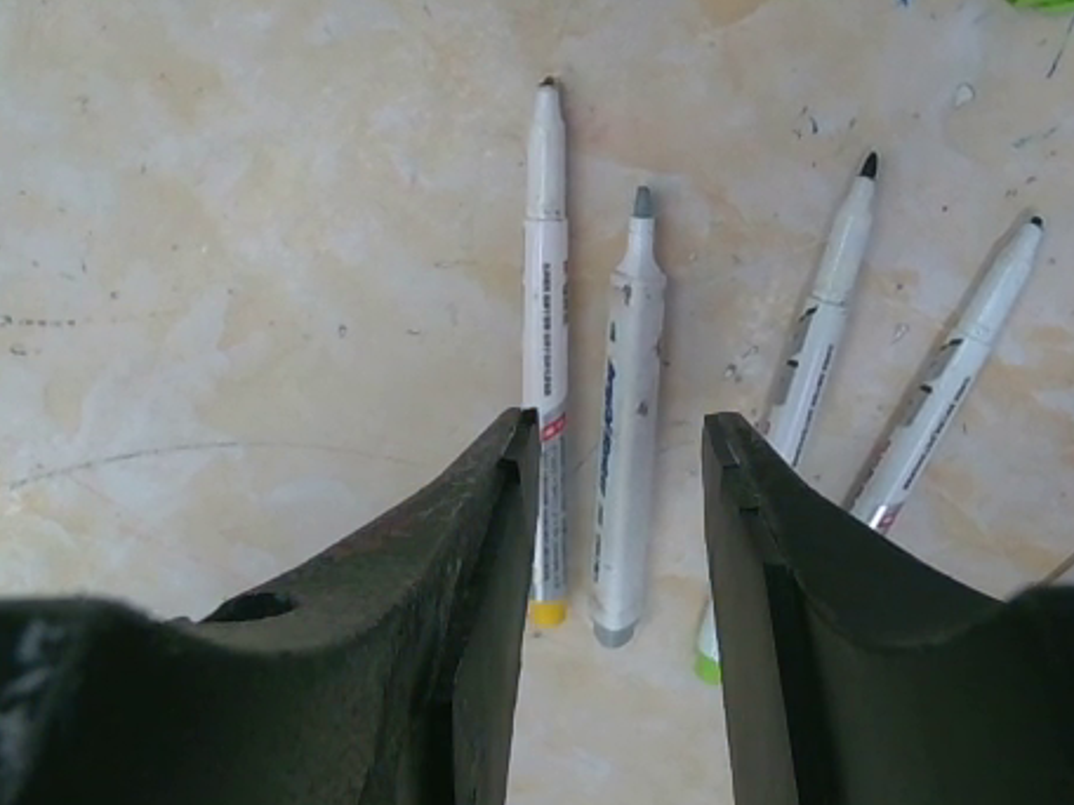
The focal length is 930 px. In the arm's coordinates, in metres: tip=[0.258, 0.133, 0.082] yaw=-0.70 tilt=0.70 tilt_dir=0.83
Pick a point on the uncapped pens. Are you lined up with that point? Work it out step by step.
Uncapped pens: pixel (630, 363)
Where the gripper would land if lowered vertically: (619, 340)
Offset right in the picture: about 0.002 m
Offset up in the picture: about -0.005 m
Picture right, in the arm's axes = (cos(yaw), sin(yaw)) = (cos(-0.70), sin(-0.70)) = (0.765, -0.644)
Picture up, in the arm's axes = (-sin(yaw), cos(yaw)) = (0.644, 0.765)
Move = offset right * picture right + offset up * picture up = 0.002 * (0.765, -0.644) + (-0.005) * (0.644, 0.765) = (-0.002, -0.005) m
Goal = tip + move = (0.258, 0.133) + (-0.002, -0.005) = (0.256, 0.128) m
Distance to move = sqrt((-0.002)^2 + (-0.005)^2) = 0.005 m
Lined up (within 0.02 m)? 0.005 < 0.02, so yes
